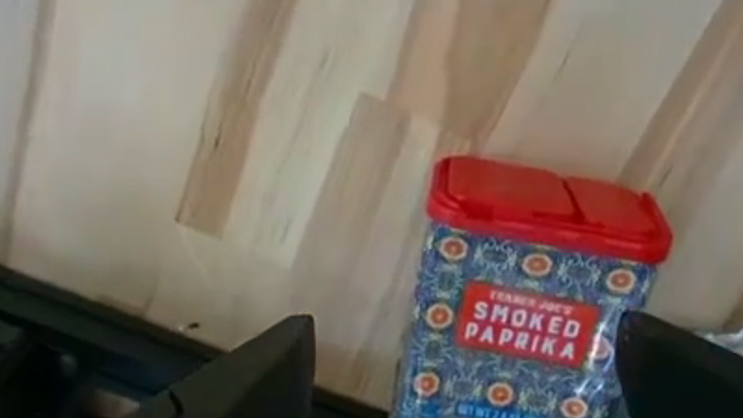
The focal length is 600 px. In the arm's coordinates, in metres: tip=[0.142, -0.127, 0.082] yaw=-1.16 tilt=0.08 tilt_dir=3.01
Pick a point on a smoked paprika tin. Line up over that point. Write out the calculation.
Smoked paprika tin: pixel (545, 246)
Spot straight below the gripper: (459, 226)
Error right in the picture ≈ 0.023 m
Error up in the picture ≈ -0.006 m
Picture right, in the arm's axes = (cos(yaw), sin(yaw)) = (cos(-1.16), sin(-1.16)) = (0.399, -0.917)
Picture up, in the arm's axes = (-sin(yaw), cos(yaw)) = (0.917, 0.399)
Move = error right × picture right + error up × picture up = 0.023 × (0.399, -0.917) + (-0.006) × (0.917, 0.399) = (0.004, -0.023) m
New position = tip + move = (0.142, -0.127) + (0.004, -0.023) = (0.146, -0.150) m
Distance to move = √(0.004² + (-0.023)²) = 0.023 m
Lined up before the move (within 0.02 m)? 0.023 ≥ 0.02, so no
